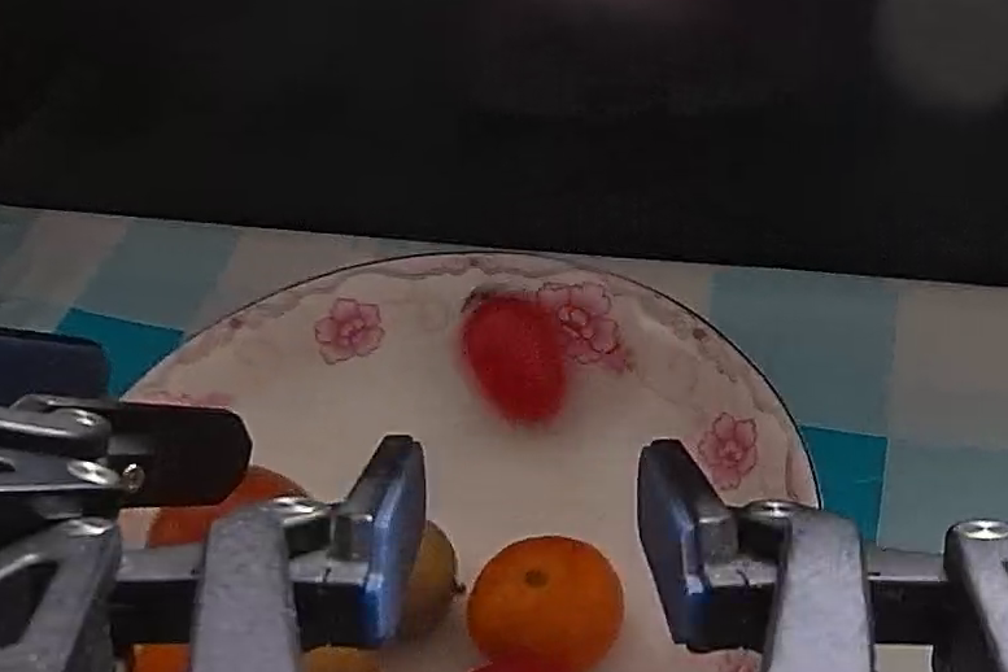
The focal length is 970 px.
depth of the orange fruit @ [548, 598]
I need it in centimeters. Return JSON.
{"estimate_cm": 18.7}
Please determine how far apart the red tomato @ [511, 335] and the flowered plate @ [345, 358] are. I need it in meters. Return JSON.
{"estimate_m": 0.051}
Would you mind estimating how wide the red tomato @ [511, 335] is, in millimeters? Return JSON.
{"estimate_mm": 26}
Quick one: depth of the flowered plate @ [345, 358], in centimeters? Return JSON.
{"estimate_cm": 27.2}
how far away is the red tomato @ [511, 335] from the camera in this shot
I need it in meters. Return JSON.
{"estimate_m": 0.257}
